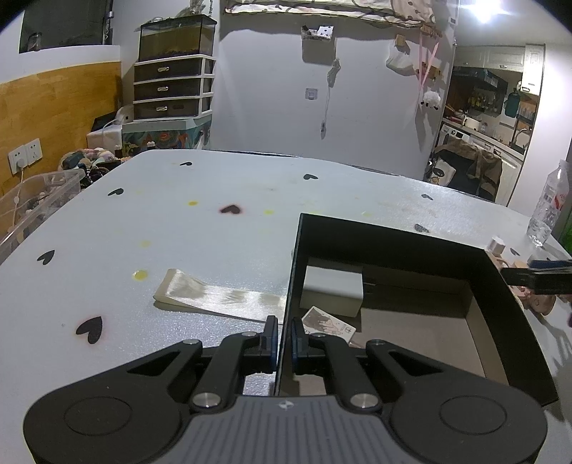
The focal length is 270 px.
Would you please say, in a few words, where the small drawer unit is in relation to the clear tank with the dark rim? Underneath the tank
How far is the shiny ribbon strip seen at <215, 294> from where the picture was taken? 23.2 cm
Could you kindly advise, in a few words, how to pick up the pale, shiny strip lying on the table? Pinch an edge and lift gently
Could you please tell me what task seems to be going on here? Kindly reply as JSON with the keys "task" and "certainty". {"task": "placing items into or taking them out of an open container", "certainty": "moderate"}
